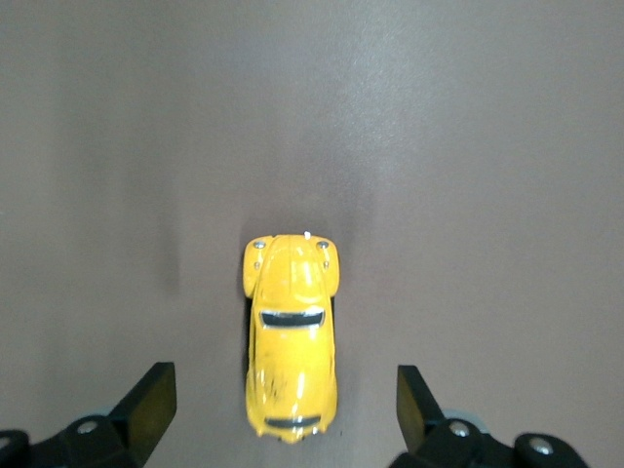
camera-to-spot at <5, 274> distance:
18 cm
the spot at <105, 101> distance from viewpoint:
18 cm
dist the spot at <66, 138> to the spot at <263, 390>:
15 cm
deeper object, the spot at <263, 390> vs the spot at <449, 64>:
the spot at <449, 64>
